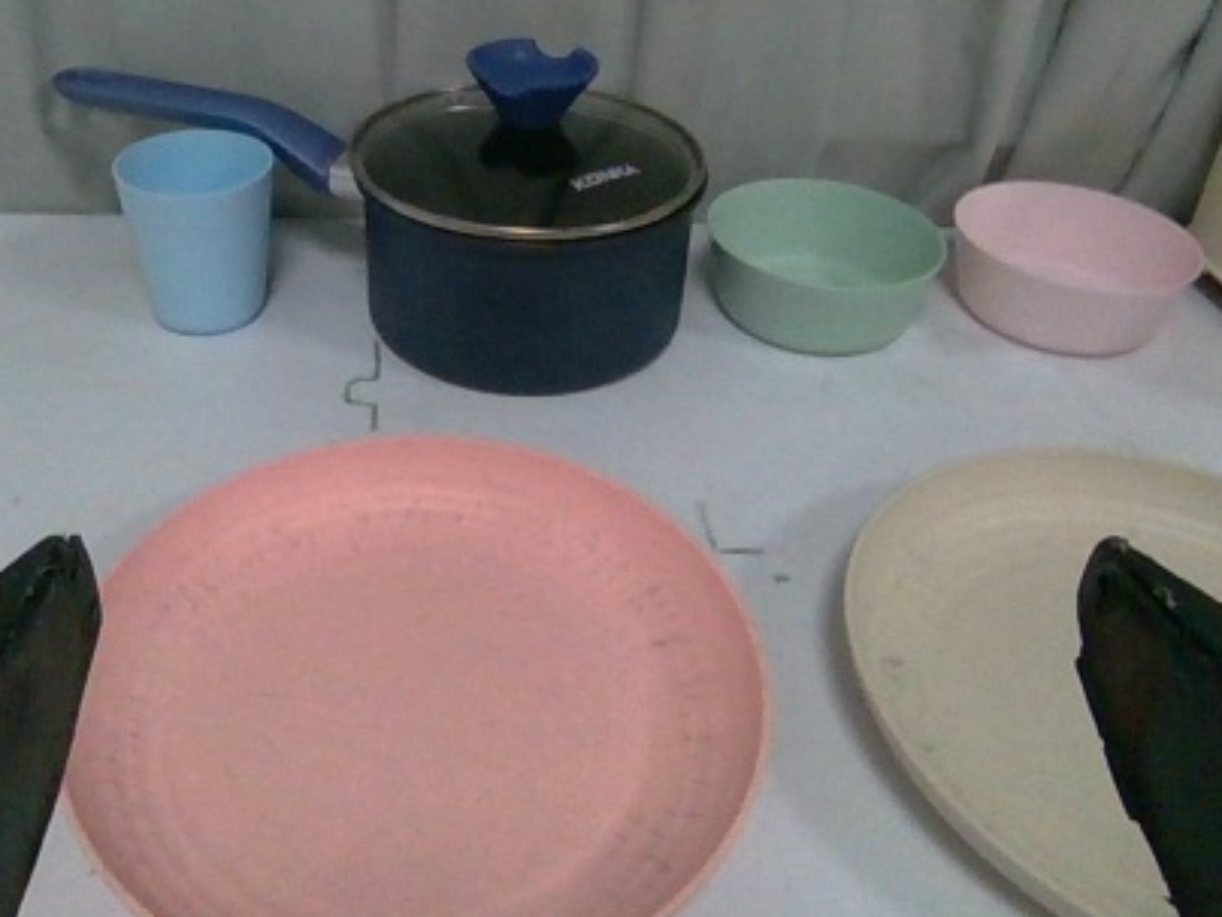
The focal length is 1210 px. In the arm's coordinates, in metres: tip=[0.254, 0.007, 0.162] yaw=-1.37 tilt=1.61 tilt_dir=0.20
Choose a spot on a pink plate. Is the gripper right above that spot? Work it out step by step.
Pink plate: at (409, 715)
Going straight down, the gripper lands: below the picture
Offset right in the picture ≈ -0.015 m
Offset up in the picture ≈ 0.213 m
Picture right, in the arm's axes = (cos(yaw), sin(yaw)) = (cos(-1.37), sin(-1.37)) = (0.199, -0.980)
Picture up, in the arm's axes = (-sin(yaw), cos(yaw)) = (0.980, 0.199)
Move = offset right × picture right + offset up × picture up = -0.015 × (0.199, -0.980) + 0.213 × (0.980, 0.199) = (0.206, 0.057) m
New position = tip + move = (0.254, 0.007) + (0.206, 0.057) = (0.460, 0.064) m
Distance to move = √(0.206² + 0.057²) = 0.214 m
Lined up (within 0.02 m)? 0.214 ≥ 0.02, so no
